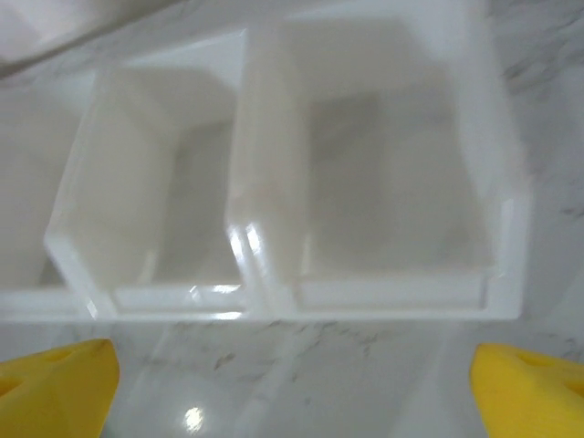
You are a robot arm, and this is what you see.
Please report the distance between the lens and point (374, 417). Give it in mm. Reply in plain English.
From where the picture was taken, point (374, 417) is about 192 mm away.
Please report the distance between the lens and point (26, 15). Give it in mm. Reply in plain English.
From where the picture was taken, point (26, 15) is about 422 mm away.
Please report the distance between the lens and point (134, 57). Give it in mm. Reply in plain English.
From where the picture was taken, point (134, 57) is about 253 mm away.
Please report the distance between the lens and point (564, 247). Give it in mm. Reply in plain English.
From where the picture was taken, point (564, 247) is about 194 mm away.
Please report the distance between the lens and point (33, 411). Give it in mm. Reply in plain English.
From where the picture was taken, point (33, 411) is about 66 mm away.
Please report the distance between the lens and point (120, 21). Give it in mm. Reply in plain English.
From where the picture was taken, point (120, 21) is about 436 mm away.
